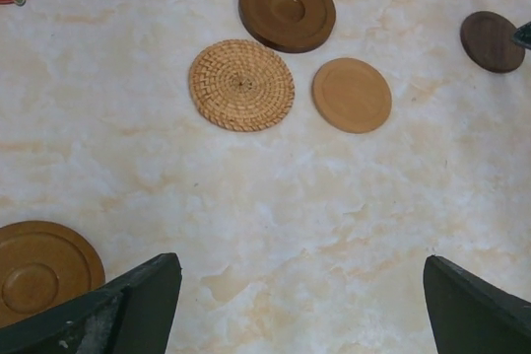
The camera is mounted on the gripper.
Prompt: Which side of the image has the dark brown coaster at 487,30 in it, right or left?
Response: right

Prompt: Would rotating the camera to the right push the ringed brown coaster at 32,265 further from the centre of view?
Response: yes

